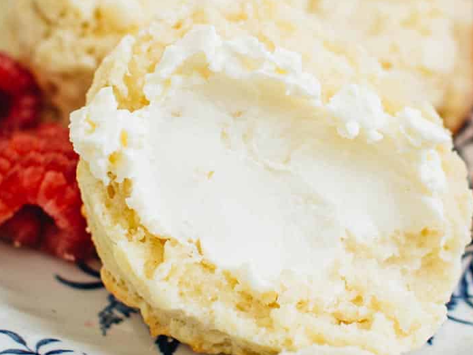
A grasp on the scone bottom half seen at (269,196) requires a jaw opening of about 6.3 centimetres.
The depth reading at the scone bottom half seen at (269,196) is 27.3 centimetres.
